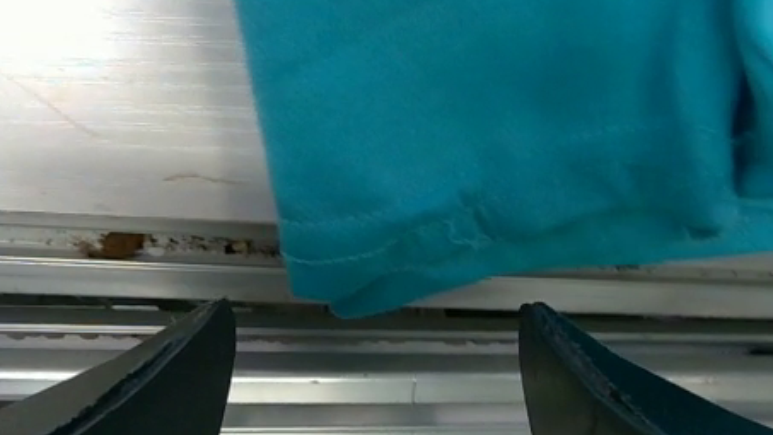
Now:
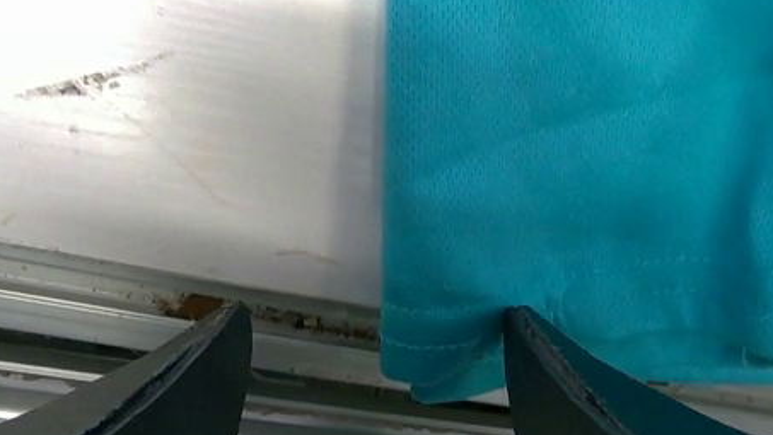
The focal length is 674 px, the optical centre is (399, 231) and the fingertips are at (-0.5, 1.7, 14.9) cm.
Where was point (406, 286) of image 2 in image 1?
[301, 198]
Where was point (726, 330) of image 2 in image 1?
[666, 202]
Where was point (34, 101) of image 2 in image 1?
out of view
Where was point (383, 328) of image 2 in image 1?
[283, 246]
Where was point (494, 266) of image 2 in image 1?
[396, 165]
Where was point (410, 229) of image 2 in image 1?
[293, 135]
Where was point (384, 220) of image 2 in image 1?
[262, 129]
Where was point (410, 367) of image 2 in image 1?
[319, 283]
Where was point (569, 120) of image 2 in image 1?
out of view
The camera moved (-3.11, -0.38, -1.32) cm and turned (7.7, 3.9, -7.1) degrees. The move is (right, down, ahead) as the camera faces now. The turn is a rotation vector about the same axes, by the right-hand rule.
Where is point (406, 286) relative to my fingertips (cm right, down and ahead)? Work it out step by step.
Match in image 1: (301, 198)
Lens distortion: small
With the camera's turn undone = (301, 198) rotated by (-7.7, -3.9, 7.1) degrees = (253, 274)
Parallax in x = 253 - 406 = -153 px
Pixels from centre = 253 - 399 = -146 px
Depth = (focal length * move right - pixels from centre * move ahead) / parallax = (674 * (-3.11) - (-146) * (-1.32)) / (-153) = (-2096.14 - 192.72) / (-153) = -2288.86 / (-153) = 15.0 cm
Right of the camera = (x - centre x) * depth / focal length = (406 - 399) * 15.0 / 674 = 0.2 cm
Down from the camera = (y - centre y) * depth / focal length = (286 - 231) * 15.0 / 674 = 1.2 cm
From the fingertips = (right, down, depth) - fingertips = (0.2, 1.2, 15.0) - (-0.5, 1.7, 14.9) = (0.7, -0.5, 0.1) cm
Between the fingers? yes
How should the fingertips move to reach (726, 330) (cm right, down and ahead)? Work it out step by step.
Match in image 1: (666, 202)
Lens distortion: small
With the camera's turn undone = (666, 202) rotated by (-7.7, -3.9, 7.1) degrees = (612, 322)
Parallax in x = 612 - 726 = -114 px
Pixels from centre = 612 - 399 = 213 px
Depth = (focal length * move right - pixels from centre * move ahead) / parallax = (674 * (-3.11) - 213 * (-1.32)) / (-114) = (-2096.14 - (-281.16)) / (-114) = -1814.98 / (-114) = 15.9 cm
Right of the camera = (x - centre x) * depth / focal length = (726 - 399) * 15.9 / 674 = 7.7 cm
Down from the camera = (y - centre y) * depth / focal length = (330 - 231) * 15.9 / 674 = 2.3 cm
From the fingertips = (right, down, depth) - fingertips = (7.7, 2.3, 15.9) - (-0.5, 1.7, 14.9) = (8.2, 0.6, 1.0) cm
Between the fingers? no
